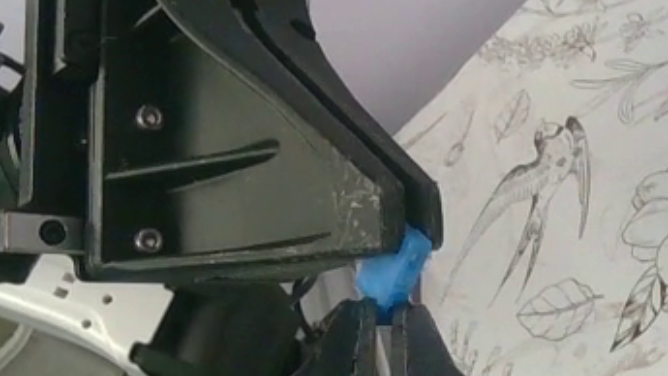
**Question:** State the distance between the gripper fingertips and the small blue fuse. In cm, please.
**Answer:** 1.5 cm

